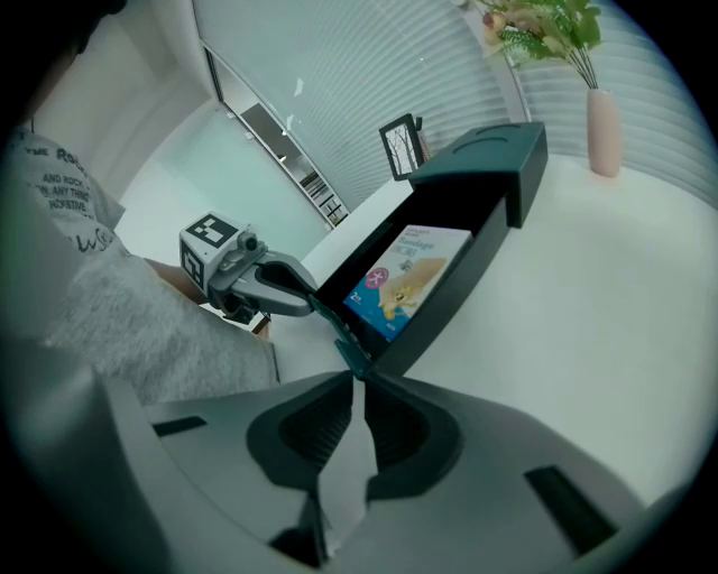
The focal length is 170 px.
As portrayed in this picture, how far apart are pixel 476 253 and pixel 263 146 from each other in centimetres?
225.1

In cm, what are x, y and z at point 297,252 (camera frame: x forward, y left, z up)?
(194.2, 75.9, 42.9)

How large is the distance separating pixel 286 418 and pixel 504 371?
0.14 m

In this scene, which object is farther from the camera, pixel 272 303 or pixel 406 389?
pixel 272 303

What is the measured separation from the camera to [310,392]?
7.2 centimetres

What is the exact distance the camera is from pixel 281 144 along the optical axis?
290.6cm

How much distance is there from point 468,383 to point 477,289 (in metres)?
0.08

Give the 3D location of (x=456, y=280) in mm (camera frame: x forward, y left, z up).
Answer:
(118, -72, 6)

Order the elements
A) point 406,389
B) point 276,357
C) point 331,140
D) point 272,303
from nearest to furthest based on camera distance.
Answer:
point 406,389 < point 272,303 < point 276,357 < point 331,140

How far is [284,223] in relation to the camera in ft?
5.78

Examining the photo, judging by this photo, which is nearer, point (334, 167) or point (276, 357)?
point (276, 357)

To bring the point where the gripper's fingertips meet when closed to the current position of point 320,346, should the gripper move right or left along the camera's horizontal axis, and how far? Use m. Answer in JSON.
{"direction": "left", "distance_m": 0.046}

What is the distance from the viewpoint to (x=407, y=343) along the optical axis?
0.13 metres

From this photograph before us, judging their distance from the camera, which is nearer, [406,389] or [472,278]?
[406,389]

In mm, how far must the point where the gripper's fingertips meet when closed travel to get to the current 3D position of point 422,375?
63

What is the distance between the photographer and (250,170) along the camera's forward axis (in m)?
1.39

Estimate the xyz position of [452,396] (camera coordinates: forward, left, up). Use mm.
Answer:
(63, -41, -49)

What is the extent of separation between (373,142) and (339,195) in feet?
1.95

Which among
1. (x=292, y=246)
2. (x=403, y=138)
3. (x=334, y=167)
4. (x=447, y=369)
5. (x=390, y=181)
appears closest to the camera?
(x=447, y=369)

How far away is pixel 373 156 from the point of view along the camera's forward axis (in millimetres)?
592

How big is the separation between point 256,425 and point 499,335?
156mm

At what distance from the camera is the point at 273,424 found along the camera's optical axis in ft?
0.14

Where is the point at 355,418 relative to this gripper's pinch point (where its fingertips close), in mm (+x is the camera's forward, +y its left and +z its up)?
(24, -2, -65)

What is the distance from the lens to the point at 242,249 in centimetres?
19.3

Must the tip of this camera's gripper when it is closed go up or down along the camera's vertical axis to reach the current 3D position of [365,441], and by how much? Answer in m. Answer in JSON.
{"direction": "down", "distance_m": 0.074}

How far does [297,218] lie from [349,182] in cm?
117.5

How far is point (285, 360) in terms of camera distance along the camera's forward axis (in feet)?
0.77
